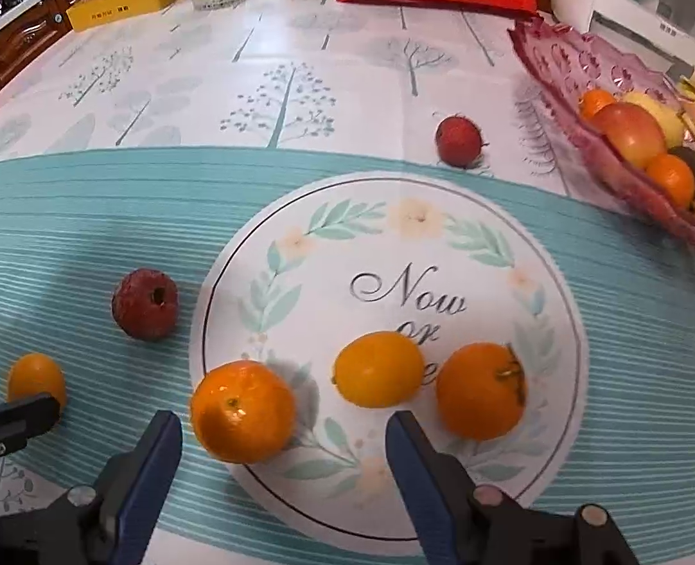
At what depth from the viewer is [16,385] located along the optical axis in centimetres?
12.8

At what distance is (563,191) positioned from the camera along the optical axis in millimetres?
244

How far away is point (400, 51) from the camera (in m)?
0.34

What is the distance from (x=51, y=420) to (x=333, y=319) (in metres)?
0.14

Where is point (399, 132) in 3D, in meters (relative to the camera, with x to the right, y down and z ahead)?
(0.039, -0.106, 0.263)

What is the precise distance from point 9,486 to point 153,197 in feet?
0.64

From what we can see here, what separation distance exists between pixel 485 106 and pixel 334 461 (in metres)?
0.29

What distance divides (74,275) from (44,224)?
0.07 m

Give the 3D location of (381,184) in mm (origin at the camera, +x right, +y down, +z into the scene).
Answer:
(21, -59, 234)

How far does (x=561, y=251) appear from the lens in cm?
21.6

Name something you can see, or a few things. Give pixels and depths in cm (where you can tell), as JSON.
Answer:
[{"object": "white round printed mat", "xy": [411, 270], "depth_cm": 20.2}, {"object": "dark red fruit", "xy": [146, 304], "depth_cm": 15.6}, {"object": "pink glass fruit dish", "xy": [571, 65]}, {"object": "yellow box", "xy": [128, 4], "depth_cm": 42.4}, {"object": "orange", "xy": [244, 410], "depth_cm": 12.8}]

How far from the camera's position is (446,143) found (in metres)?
0.23

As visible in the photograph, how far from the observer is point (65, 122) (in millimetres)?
281

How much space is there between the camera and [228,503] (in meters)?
0.14

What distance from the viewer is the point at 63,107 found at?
298 mm

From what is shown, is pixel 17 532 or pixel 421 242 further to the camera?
pixel 421 242

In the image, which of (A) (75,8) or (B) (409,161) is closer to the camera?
(B) (409,161)

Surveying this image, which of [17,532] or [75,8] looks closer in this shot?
[17,532]
